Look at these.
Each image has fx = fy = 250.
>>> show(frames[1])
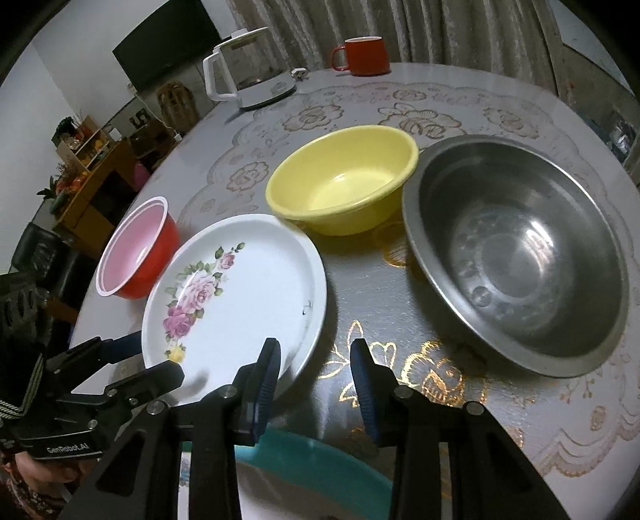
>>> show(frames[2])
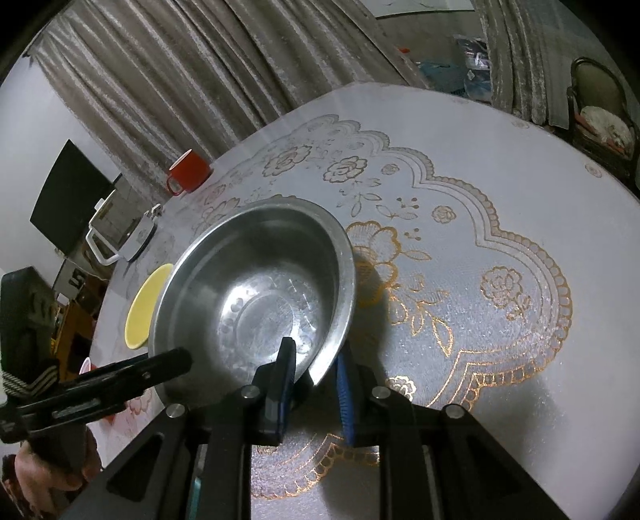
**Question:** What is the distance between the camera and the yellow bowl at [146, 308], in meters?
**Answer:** 0.278 metres

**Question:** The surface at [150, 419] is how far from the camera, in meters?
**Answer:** 0.202 metres

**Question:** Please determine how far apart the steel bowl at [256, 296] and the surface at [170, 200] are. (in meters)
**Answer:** 0.643 metres

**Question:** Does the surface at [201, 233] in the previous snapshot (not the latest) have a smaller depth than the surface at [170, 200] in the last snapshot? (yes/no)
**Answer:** yes

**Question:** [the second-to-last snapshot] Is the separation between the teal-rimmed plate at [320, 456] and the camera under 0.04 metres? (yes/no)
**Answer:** no

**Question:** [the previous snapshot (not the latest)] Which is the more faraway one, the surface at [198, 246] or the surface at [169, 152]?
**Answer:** the surface at [169, 152]

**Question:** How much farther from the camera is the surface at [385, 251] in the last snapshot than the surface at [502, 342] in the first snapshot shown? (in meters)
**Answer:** 0.108 metres

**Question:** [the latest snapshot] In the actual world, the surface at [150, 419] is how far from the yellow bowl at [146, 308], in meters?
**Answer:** 0.148 metres

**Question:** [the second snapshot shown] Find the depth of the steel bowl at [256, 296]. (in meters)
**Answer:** 0.194 metres

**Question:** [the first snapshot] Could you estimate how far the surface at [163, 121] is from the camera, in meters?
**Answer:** 1.695 metres

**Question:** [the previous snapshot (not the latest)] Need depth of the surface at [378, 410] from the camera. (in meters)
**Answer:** 0.070 metres

